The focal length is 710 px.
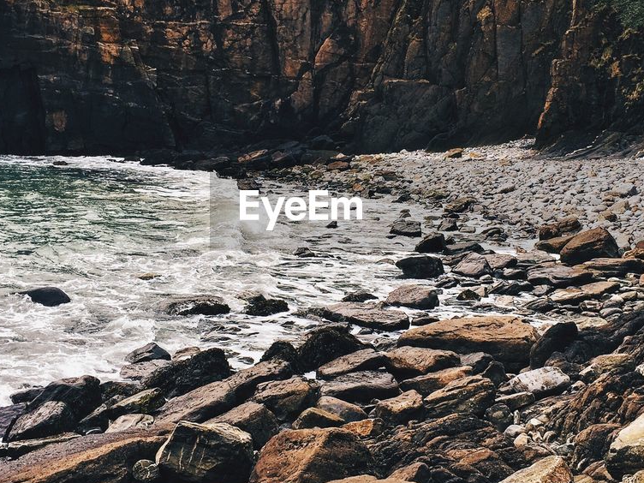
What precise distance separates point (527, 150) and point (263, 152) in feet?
57.8

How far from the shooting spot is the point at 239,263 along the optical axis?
18158 mm

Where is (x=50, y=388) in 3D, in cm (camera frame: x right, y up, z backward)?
(-351, -189, -967)

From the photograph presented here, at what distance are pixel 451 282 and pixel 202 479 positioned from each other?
9.61 m

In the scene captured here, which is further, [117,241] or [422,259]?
[117,241]

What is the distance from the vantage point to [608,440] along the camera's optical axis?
21.4ft

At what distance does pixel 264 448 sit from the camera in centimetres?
710

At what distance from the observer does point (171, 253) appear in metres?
19.5

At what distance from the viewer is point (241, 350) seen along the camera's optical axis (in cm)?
1183

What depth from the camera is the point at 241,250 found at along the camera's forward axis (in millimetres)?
19690

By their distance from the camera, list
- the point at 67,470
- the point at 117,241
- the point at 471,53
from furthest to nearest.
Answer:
the point at 471,53 → the point at 117,241 → the point at 67,470

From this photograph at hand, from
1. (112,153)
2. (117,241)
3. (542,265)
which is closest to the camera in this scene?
(542,265)

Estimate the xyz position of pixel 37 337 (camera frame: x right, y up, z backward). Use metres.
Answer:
(-4.80, -1.61, -12.59)

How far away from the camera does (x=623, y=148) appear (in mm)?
31763

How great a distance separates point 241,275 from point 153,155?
35017 mm

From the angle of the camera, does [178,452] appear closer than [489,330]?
Yes

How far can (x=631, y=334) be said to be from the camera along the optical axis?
9819 mm

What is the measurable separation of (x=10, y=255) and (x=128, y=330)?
7825 millimetres

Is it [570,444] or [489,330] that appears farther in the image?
[489,330]

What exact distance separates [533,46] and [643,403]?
37.6m

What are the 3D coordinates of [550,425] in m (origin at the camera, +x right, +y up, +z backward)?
(2.45, -1.97, -7.61)

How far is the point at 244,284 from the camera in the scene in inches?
634

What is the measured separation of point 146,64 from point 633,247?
139 ft
